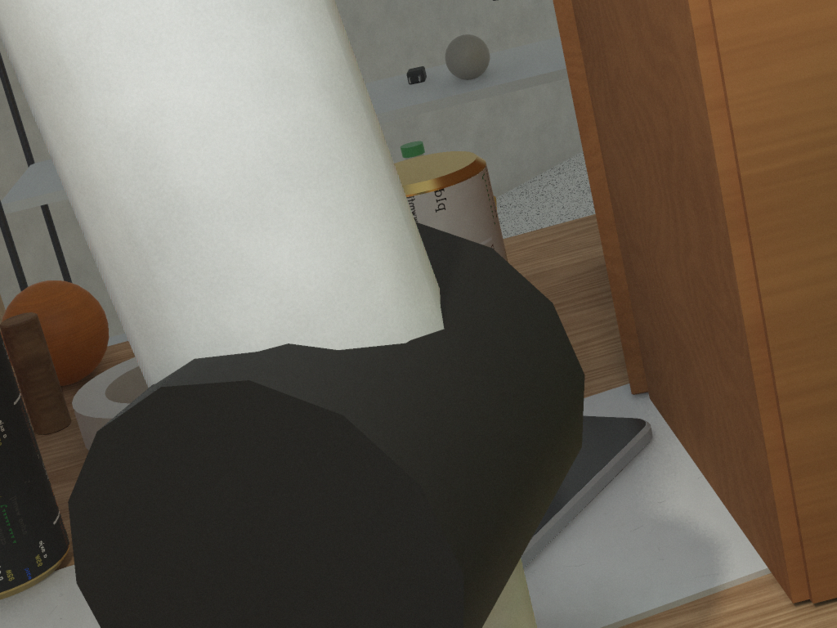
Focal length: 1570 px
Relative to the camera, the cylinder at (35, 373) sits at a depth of 89.7 cm.
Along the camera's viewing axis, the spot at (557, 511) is 64.1 cm out.
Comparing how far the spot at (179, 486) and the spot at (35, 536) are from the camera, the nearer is the spot at (179, 486).
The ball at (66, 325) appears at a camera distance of 95.5 cm.
